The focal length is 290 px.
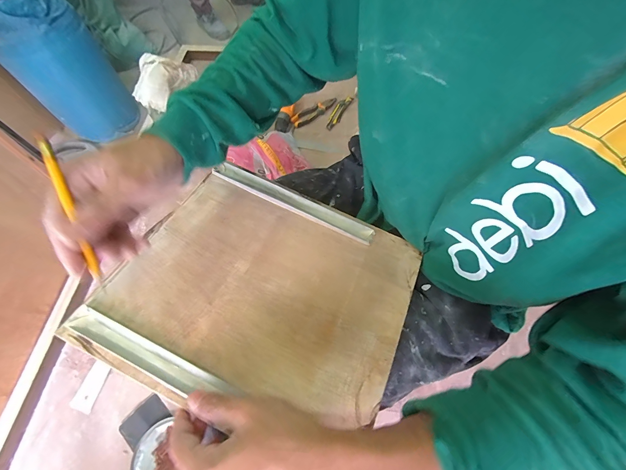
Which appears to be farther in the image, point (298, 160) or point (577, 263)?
point (298, 160)

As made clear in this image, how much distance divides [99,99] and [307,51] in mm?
1481

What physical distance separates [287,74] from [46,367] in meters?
0.84

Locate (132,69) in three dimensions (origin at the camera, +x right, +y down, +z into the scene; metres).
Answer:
(-0.989, -0.905, 1.598)

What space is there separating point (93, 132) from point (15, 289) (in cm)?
108.2

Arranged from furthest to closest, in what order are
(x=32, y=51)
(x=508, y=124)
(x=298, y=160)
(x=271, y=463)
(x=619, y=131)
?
(x=32, y=51) → (x=298, y=160) → (x=508, y=124) → (x=271, y=463) → (x=619, y=131)

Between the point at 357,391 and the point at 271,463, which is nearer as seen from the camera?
the point at 271,463

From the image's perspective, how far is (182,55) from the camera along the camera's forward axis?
45.15 inches

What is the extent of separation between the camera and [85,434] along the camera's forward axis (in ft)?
2.11

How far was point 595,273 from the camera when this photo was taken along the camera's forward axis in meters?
0.20

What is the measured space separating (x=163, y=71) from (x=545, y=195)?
2.757 feet

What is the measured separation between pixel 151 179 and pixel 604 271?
34.7 centimetres

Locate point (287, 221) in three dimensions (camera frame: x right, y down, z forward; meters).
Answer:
(-0.033, -0.018, 0.390)

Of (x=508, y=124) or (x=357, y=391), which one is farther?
(x=357, y=391)

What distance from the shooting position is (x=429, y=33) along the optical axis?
0.23m

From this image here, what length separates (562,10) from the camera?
157 mm

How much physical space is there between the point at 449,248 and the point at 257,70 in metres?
0.30

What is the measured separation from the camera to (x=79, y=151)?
1.35m

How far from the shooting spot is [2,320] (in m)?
0.60

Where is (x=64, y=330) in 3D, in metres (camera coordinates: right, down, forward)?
(-0.241, 0.093, 0.284)

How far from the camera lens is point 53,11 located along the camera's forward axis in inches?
40.79

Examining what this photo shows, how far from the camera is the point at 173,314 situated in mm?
310

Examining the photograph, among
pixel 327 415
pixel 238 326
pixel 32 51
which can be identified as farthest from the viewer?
pixel 32 51
